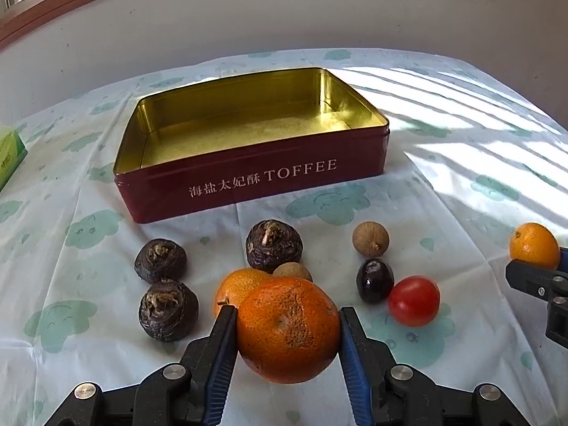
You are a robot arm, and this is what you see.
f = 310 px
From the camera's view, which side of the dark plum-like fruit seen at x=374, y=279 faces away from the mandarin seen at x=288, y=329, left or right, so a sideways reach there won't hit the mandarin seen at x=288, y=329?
Right.
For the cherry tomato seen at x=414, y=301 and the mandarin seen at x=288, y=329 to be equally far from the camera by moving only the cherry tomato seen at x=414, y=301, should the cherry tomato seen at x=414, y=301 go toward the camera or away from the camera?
Toward the camera.
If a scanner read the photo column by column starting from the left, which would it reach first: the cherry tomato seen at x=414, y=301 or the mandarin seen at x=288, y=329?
The mandarin.
